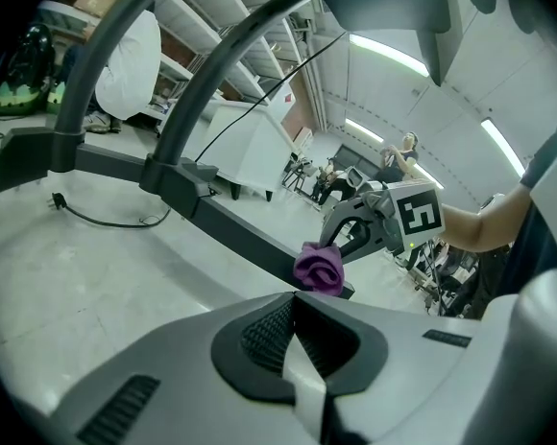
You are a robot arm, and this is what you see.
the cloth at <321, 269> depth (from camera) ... 8 in
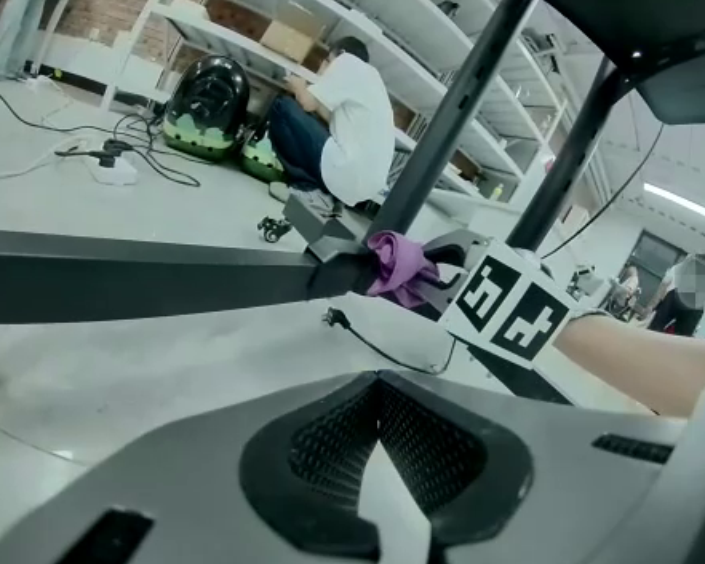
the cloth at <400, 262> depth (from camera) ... 11 in
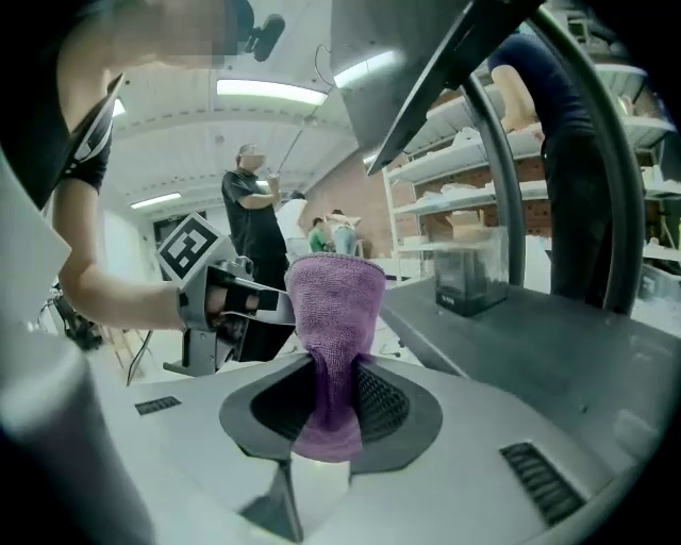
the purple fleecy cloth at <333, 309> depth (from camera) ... 4 in
